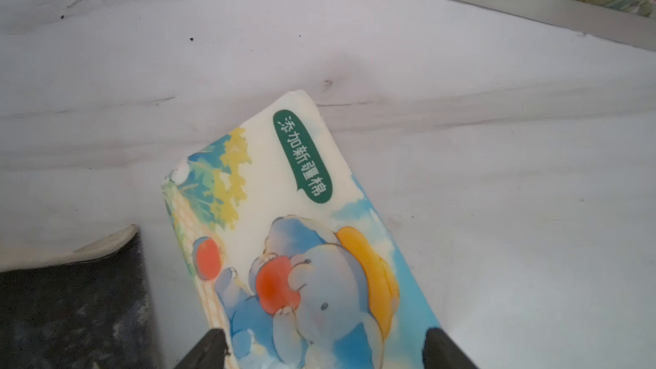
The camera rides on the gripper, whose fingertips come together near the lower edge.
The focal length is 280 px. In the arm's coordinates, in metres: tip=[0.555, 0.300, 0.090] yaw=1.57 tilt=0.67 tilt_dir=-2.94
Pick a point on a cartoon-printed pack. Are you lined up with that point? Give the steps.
Cartoon-printed pack: at (309, 292)
Going straight down, the gripper lands at: (330, 336)
Gap right in the picture ~ -0.008 m
Gap up in the picture ~ 0.015 m
Picture right, in the arm's axes = (cos(yaw), sin(yaw)) = (cos(1.57), sin(1.57)) = (0.001, 1.000)
Picture up, in the arm's axes = (-sin(yaw), cos(yaw)) = (-1.000, 0.001)
Move = gap right * picture right + gap up * picture up = -0.008 * (0.001, 1.000) + 0.015 * (-1.000, 0.001) = (-0.015, -0.008) m
New position = tip + move = (0.555, 0.300) + (-0.015, -0.008) = (0.540, 0.292) m
Length of the move = sqrt((-0.015)**2 + (-0.008)**2) = 0.017 m
Lined up (within 0.02 m)? 0.017 < 0.02, so yes
